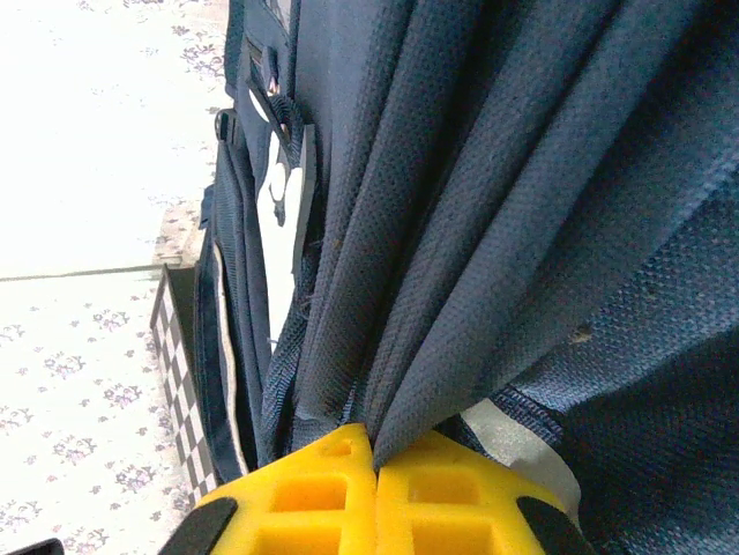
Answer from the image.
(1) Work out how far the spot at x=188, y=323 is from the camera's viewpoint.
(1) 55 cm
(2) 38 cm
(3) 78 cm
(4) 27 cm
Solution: 1
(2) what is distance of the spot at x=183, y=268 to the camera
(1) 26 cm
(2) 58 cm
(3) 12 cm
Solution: 2
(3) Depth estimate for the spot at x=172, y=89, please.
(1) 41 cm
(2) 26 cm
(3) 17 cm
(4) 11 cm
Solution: 1
